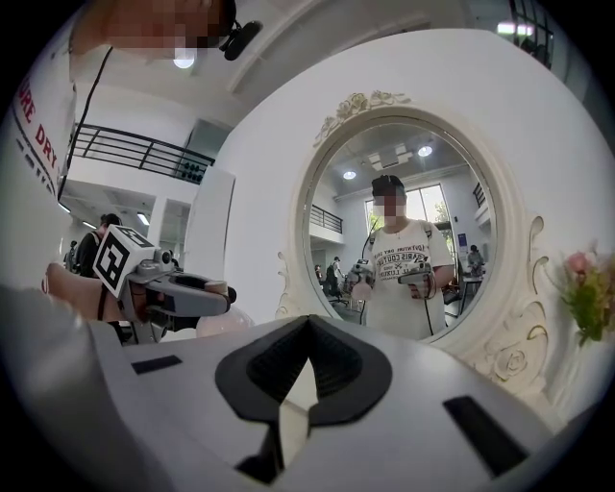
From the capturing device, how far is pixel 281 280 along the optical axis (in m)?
0.474

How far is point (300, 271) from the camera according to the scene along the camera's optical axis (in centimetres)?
40.2

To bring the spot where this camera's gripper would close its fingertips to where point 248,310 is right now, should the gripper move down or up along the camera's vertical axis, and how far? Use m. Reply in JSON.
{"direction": "down", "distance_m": 0.268}

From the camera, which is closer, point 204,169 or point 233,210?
point 233,210

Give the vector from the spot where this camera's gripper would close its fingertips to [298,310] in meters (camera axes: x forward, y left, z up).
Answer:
(0.282, 0.023, -0.134)

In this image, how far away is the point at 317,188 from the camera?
0.453 m

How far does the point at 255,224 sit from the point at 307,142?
0.431 m

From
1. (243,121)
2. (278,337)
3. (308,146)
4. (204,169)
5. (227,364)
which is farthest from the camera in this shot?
(204,169)

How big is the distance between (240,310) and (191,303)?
2.268 ft

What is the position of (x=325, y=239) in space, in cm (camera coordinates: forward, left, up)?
(41.3, -4.7, 1.4)

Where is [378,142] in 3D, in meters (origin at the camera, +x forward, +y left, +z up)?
(0.334, -0.193, 0.285)

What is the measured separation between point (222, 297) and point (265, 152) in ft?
2.838

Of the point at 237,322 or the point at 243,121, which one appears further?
the point at 243,121

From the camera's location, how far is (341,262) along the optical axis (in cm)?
37.3

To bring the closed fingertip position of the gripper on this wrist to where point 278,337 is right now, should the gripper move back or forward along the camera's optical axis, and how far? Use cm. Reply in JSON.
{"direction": "back", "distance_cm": 3.6}

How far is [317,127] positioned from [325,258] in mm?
465

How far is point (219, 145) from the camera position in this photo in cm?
333.8

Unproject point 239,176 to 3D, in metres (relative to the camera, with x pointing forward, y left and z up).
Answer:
(1.049, 0.560, 0.554)

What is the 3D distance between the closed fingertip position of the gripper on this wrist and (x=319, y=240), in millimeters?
325

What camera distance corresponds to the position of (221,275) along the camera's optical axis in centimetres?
97.9

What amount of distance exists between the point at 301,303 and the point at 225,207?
105.6 cm

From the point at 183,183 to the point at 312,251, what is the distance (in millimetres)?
3534

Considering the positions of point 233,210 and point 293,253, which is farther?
point 233,210

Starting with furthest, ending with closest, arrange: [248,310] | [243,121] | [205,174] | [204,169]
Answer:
[204,169] → [243,121] → [205,174] → [248,310]

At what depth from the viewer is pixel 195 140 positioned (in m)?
2.854

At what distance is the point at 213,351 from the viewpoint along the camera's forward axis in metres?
0.047

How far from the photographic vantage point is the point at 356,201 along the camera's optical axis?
0.372 m
